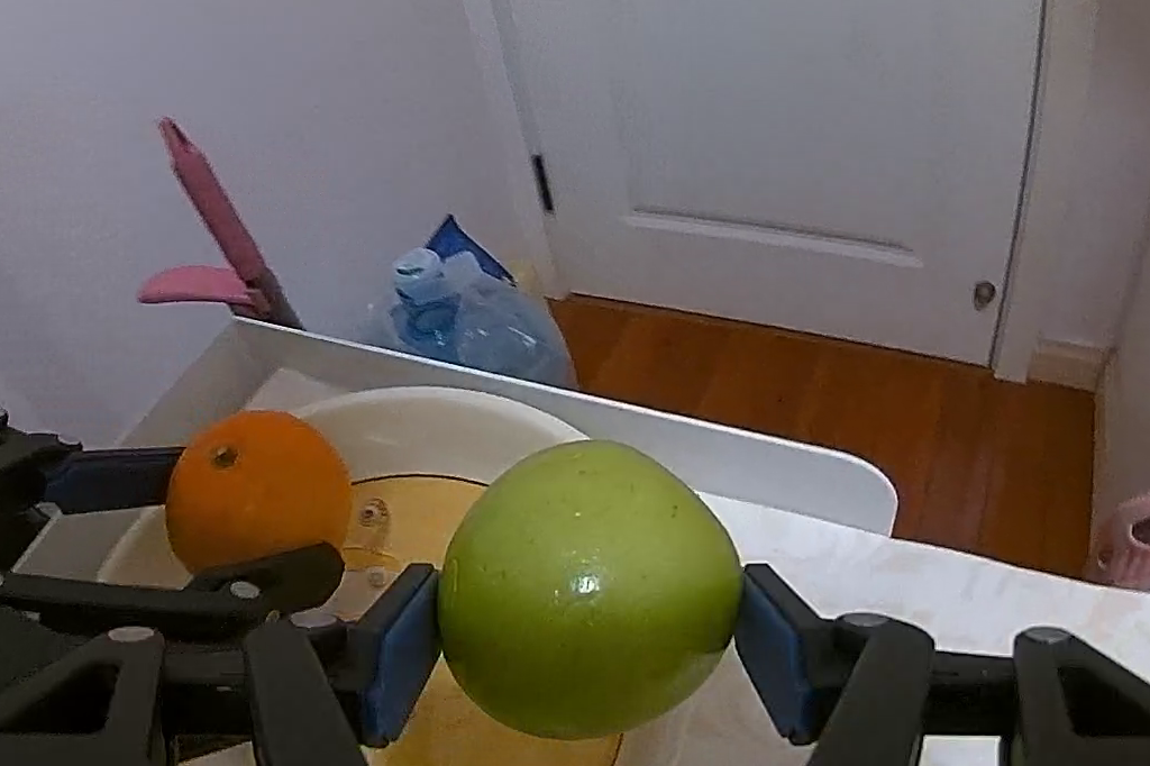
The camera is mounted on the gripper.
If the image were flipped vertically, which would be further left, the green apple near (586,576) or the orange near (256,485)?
the orange
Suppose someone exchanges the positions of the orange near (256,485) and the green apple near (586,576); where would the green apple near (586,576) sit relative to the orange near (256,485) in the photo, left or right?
left
